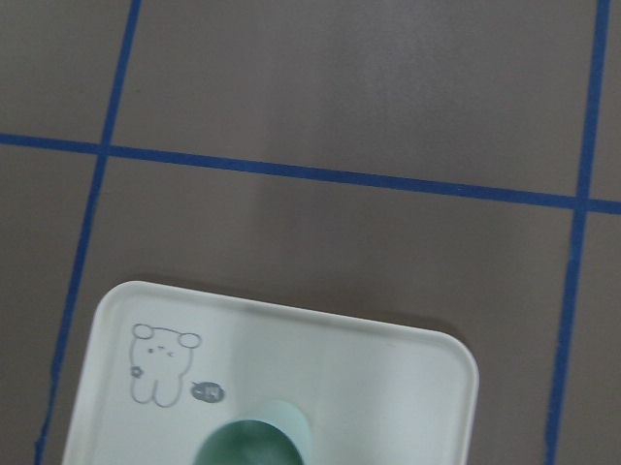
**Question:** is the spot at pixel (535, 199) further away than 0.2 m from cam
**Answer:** yes

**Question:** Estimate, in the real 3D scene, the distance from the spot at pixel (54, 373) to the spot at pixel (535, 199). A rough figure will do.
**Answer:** 0.42 m

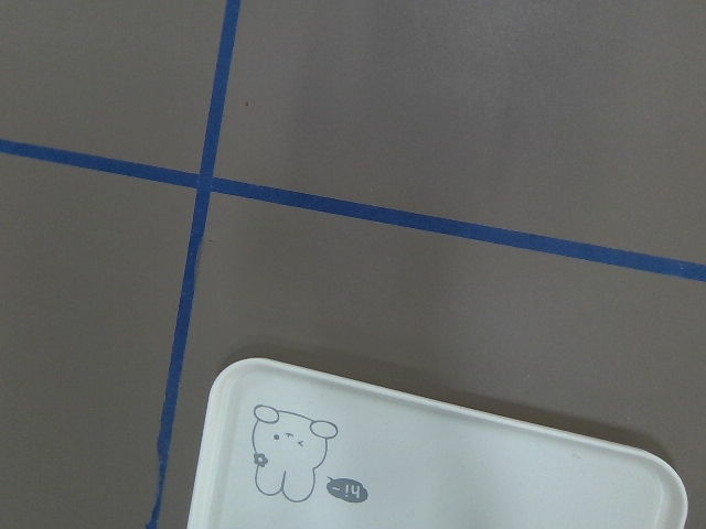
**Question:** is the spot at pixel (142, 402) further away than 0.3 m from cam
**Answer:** yes

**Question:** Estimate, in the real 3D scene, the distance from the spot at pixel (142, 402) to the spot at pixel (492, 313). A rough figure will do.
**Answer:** 0.26 m

